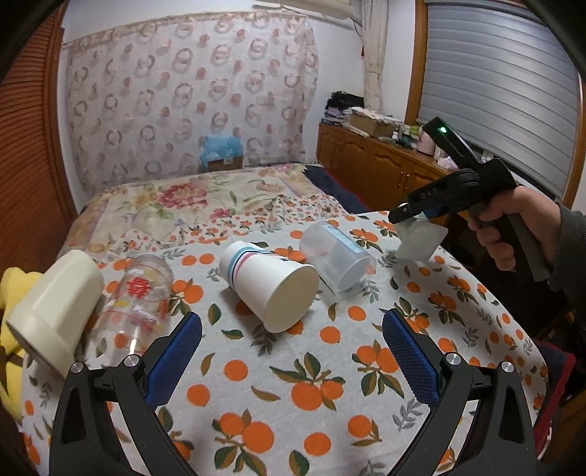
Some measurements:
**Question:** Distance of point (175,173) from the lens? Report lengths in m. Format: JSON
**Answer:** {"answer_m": 1.745}

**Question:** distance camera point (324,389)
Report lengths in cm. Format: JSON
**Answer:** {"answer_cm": 16.4}

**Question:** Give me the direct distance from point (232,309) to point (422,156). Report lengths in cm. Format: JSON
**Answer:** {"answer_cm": 161.4}

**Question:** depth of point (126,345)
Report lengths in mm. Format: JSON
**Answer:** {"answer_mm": 166}

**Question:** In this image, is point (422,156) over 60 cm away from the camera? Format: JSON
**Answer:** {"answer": true}

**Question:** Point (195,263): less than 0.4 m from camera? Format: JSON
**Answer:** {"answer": true}

